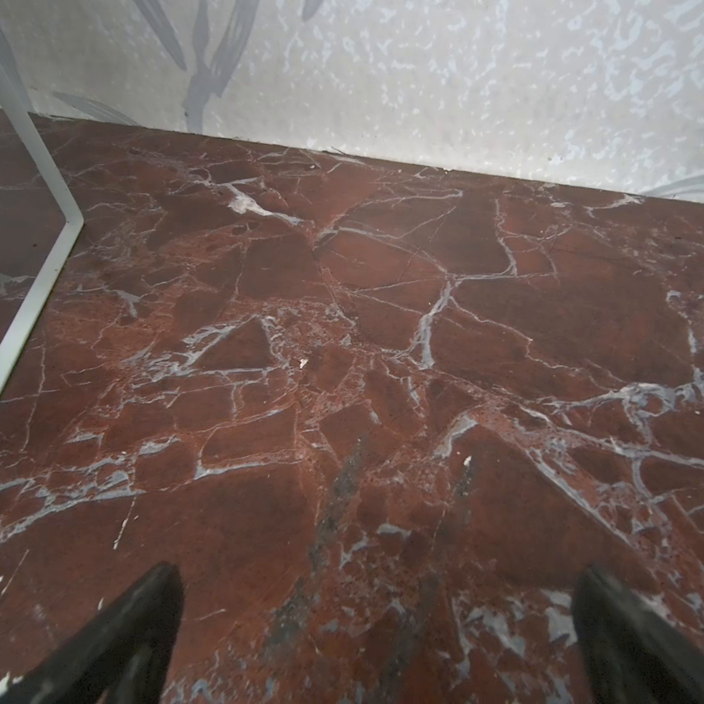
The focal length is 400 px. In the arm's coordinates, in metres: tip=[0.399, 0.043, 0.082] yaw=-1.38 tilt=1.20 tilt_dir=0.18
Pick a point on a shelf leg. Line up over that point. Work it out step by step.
Shelf leg: pixel (6, 359)
Going straight down, the gripper lands at: (361, 637)
Error right in the picture ≈ -0.198 m
Error up in the picture ≈ 0.121 m
Picture right, in the arm's axes = (cos(yaw), sin(yaw)) = (cos(-1.38), sin(-1.38)) = (0.190, -0.982)
Picture up, in the arm's axes = (-sin(yaw), cos(yaw)) = (0.982, 0.190)
Move = error right × picture right + error up × picture up = -0.198 × (0.190, -0.982) + 0.121 × (0.982, 0.190) = (0.081, 0.217) m
Goal = tip + move = (0.399, 0.043) + (0.081, 0.217) = (0.480, 0.260) m
Length of the move = √(0.081² + 0.217²) = 0.232 m
Lined up before the move (within 0.02 m)? 0.232 ≥ 0.02, so no
